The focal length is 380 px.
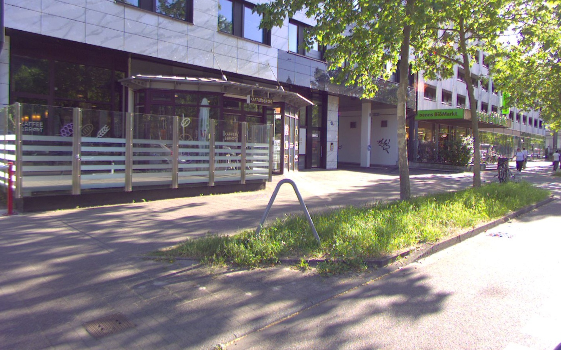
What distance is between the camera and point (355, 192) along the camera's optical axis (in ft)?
39.2

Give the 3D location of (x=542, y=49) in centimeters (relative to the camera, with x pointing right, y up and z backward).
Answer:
(840, 390, -1235)

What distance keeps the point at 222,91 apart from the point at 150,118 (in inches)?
109

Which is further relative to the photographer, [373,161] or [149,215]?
[373,161]

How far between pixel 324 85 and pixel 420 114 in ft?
36.7

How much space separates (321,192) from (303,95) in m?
6.50

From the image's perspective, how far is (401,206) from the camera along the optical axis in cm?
748

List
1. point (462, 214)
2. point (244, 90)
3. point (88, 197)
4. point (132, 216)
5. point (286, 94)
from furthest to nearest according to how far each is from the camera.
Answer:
point (286, 94) → point (244, 90) → point (88, 197) → point (462, 214) → point (132, 216)

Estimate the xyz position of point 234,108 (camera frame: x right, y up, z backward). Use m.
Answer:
(-1.88, 2.60, -15.35)

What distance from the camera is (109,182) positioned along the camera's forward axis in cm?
865

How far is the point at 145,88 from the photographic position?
13.1 m

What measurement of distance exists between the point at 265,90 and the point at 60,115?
13920 millimetres

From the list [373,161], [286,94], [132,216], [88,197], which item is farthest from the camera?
[373,161]

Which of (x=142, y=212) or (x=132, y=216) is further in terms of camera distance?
(x=142, y=212)

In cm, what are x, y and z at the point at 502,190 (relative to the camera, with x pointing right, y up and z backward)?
(592, -39, -1040)

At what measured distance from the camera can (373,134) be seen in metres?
29.9

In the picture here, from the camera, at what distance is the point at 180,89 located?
1339cm

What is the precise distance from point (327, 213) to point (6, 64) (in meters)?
10.1

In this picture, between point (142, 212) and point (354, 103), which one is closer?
point (142, 212)

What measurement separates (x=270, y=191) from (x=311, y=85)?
9058 mm

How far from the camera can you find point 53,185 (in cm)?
785

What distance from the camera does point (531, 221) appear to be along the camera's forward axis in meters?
8.45

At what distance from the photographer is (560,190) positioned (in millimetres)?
14796
